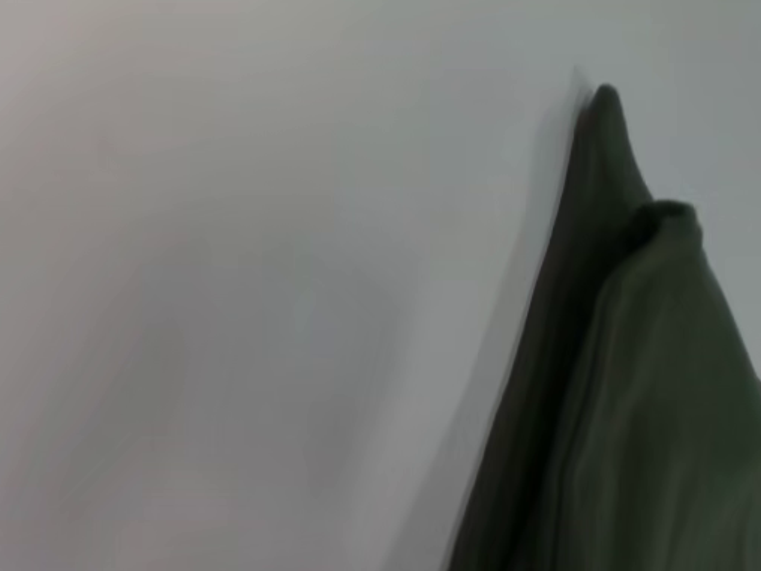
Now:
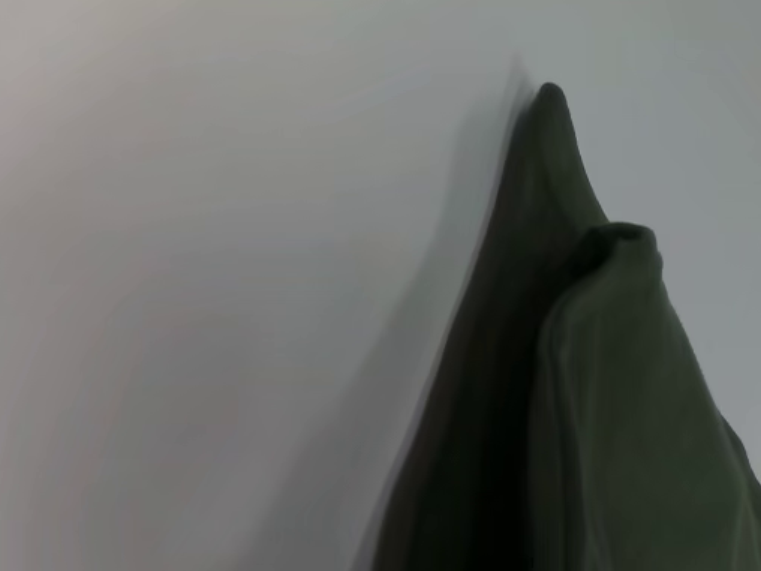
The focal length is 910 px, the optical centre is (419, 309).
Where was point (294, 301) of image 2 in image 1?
[425, 265]
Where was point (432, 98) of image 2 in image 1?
[516, 98]
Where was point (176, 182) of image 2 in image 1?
[348, 174]
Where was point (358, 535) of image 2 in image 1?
[474, 448]
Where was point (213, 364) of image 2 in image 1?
[375, 312]
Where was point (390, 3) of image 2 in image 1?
[485, 23]
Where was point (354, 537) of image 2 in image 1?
[471, 449]
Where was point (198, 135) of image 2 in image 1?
[360, 138]
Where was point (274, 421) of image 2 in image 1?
[415, 357]
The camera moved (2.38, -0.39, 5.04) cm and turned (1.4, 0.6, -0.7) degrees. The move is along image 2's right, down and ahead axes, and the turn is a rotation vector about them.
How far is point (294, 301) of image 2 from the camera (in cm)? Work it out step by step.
In image 1: (425, 265)
Lens distortion: small
Corrected for the turn = (425, 265) rotated by (-1.4, -0.6, 0.7) degrees = (416, 287)
Disparity in x = 416 - 294 = 122 px
Pixels from centre = 416 - 419 = -3 px
Depth = (focal length · move right - pixels from centre · move ahead) / disparity = (910 · 2.38 - (-3) · 5.04) / 122 = (2165.8 - (-15.12)) / 122 = 2180.92 / 122 = 17.9 cm
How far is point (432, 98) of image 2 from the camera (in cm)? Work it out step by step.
In image 1: (516, 98)
Lens distortion: small
Corrected for the turn = (516, 98) rotated by (-1.4, -0.6, 0.7) degrees = (508, 123)
Disparity in x = 508 - 432 = 76 px
Pixels from centre = 508 - 419 = 89 px
Depth = (focal length · move right - pixels from centre · move ahead) / disparity = (910 · 2.38 - 89 · 5.04) / 76 = (2165.8 - 448.56) / 76 = 1717.24 / 76 = 22.6 cm
